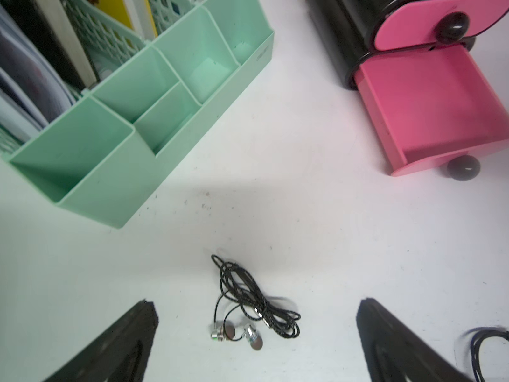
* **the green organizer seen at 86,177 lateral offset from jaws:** 14 cm to the left.
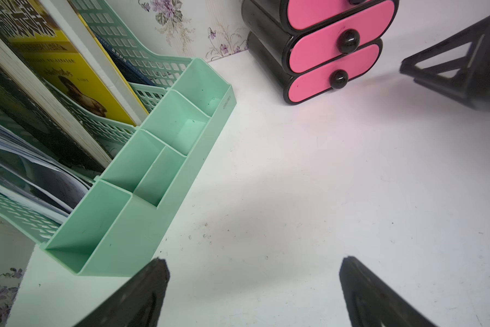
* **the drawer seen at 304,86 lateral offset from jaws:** 9 cm to the right.
